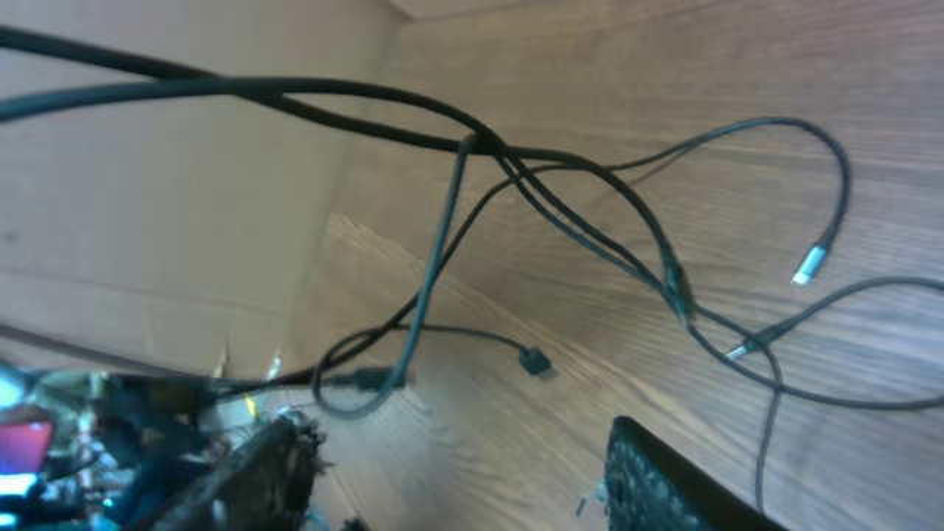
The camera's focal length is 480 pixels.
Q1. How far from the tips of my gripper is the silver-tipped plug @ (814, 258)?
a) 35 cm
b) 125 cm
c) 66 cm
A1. a) 35 cm

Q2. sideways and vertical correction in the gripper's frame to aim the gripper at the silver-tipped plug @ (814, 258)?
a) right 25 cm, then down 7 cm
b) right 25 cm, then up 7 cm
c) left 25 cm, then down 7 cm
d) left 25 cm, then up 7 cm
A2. a) right 25 cm, then down 7 cm

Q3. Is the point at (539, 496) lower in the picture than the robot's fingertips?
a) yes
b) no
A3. a) yes

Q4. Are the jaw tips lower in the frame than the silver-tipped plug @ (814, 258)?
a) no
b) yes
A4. b) yes

